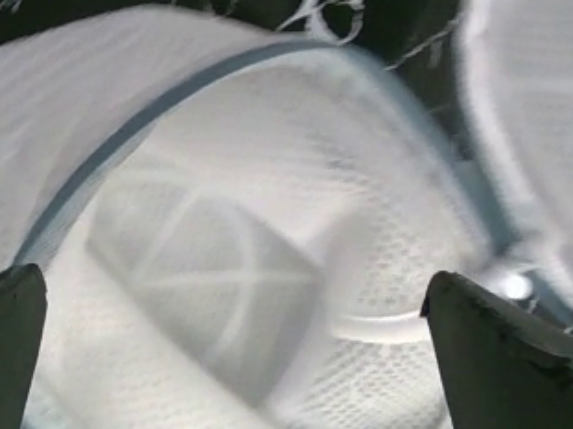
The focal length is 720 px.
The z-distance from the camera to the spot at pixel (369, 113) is twenty-one centimetres.
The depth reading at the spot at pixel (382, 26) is twenty-six centimetres.
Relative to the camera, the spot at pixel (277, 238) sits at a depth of twenty-three centimetres.
